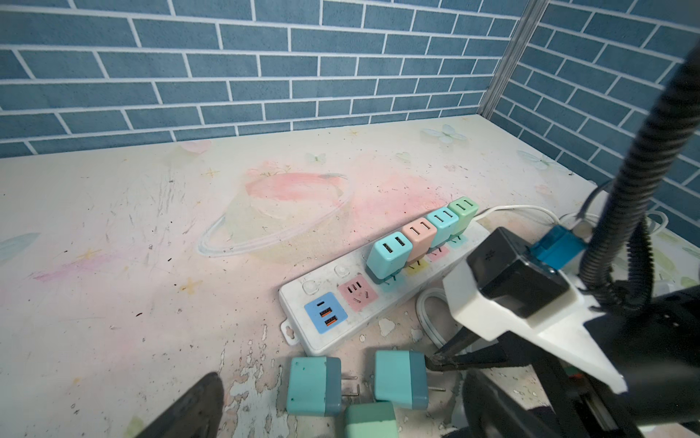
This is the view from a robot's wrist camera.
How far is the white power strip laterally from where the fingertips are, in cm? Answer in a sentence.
With respect to the gripper tips, the lateral displacement of the white power strip is 3.3cm to the right.
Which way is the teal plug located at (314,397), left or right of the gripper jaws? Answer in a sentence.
In the photo, the teal plug located at (314,397) is found to the left of the gripper.
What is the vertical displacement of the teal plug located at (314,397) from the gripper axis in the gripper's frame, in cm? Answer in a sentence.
To bring the jaws onto the teal plug located at (314,397) vertically in the wrist view, the gripper should travel 11.9cm down.
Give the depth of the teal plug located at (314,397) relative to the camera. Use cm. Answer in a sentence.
The teal plug located at (314,397) has a depth from the camera of 21.0cm.
